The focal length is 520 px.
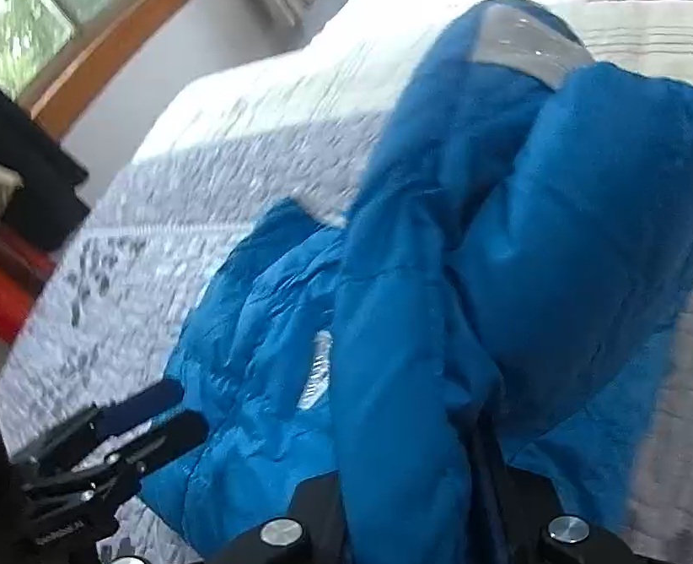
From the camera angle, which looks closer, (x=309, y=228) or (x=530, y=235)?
(x=530, y=235)

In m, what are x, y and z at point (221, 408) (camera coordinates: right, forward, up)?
(-0.085, 0.332, -0.083)

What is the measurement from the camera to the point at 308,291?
336 millimetres

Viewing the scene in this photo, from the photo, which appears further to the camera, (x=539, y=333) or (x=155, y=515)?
(x=155, y=515)

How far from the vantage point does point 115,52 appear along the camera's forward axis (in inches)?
60.10

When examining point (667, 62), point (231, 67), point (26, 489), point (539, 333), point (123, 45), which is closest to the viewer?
point (539, 333)

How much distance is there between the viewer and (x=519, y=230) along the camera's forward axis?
103 mm

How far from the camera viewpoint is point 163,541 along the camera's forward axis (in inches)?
14.04

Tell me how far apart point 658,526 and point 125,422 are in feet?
0.997

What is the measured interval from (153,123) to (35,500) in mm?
1700

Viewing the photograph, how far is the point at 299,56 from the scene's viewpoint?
730mm

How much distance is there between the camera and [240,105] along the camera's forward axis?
0.725 metres

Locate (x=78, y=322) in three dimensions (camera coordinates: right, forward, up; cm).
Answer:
(-35.2, 61.0, -4.9)

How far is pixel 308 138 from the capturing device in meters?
0.557

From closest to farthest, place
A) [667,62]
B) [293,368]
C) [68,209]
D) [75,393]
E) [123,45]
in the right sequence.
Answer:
[293,368] → [667,62] → [75,393] → [68,209] → [123,45]

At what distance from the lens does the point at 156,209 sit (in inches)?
25.89

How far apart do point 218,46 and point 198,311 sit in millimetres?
1763

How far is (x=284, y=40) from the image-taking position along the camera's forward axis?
6.775 feet

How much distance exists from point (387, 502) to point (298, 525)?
1.6 centimetres

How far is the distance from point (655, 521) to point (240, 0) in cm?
217.5

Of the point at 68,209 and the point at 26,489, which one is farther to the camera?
the point at 68,209

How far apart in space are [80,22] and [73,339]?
57.64 inches

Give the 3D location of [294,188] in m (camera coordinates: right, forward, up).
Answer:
(-0.053, 0.512, 0.093)
